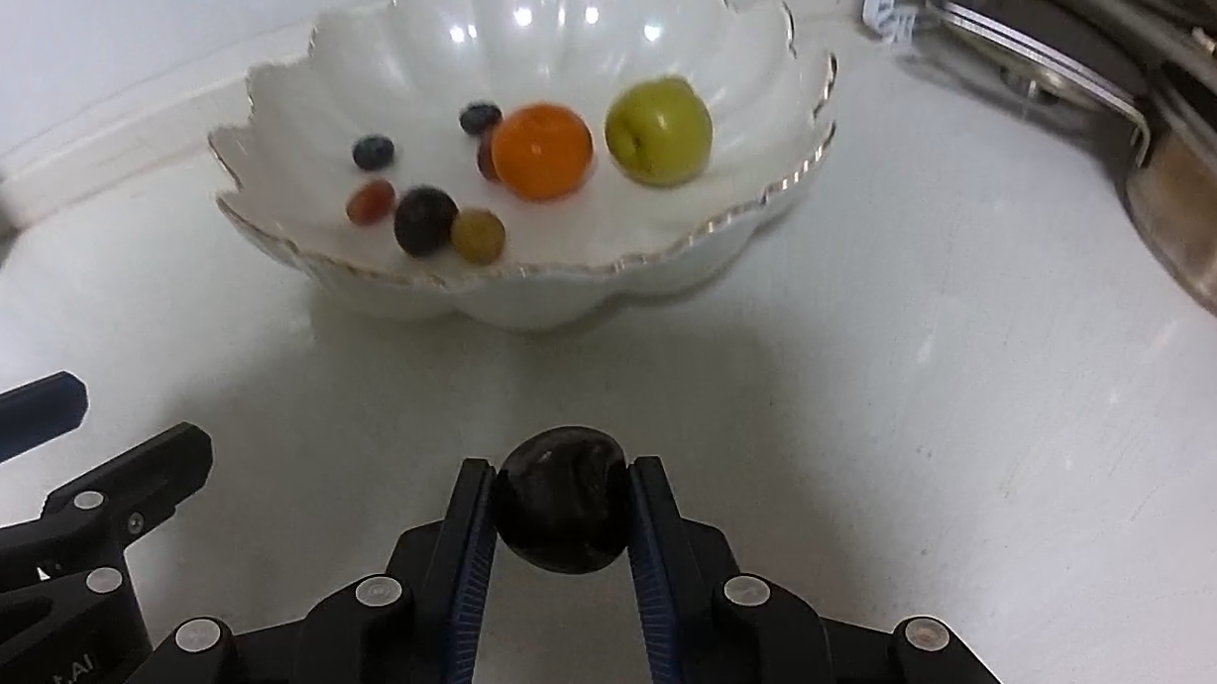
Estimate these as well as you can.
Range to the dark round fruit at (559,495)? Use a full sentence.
In camera coordinates, the dark round fruit at (559,495) has a depth of 11.0 cm.
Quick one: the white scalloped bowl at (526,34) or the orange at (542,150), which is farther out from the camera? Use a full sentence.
Of the orange at (542,150) and the white scalloped bowl at (526,34), the more remote from the camera is the white scalloped bowl.
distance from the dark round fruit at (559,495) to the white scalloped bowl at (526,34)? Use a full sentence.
Going straight from the dark round fruit at (559,495) to the white scalloped bowl at (526,34) covers 31.6 cm.
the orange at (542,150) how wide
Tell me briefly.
The orange at (542,150) is roughly 4.5 cm across.
